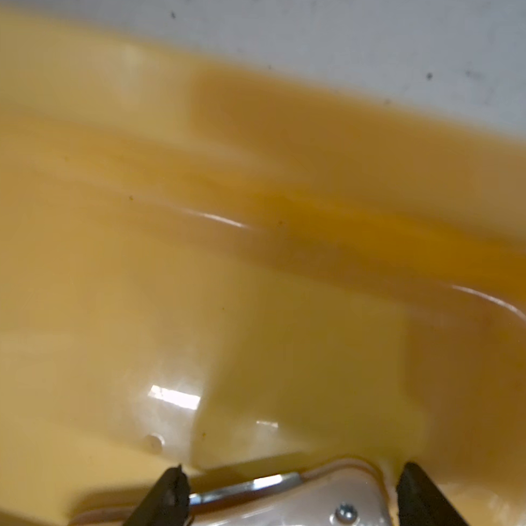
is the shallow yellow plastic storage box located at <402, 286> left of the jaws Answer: No
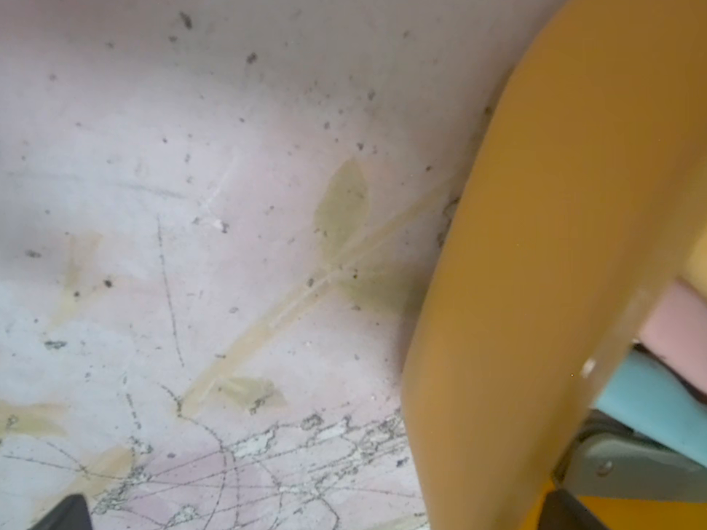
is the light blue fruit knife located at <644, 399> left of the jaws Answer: No
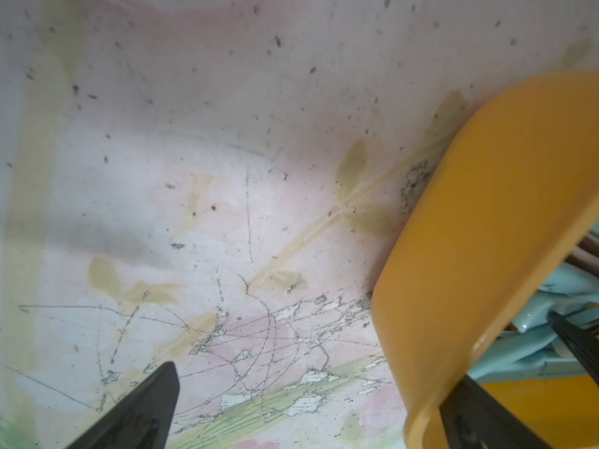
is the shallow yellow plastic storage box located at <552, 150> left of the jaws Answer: No
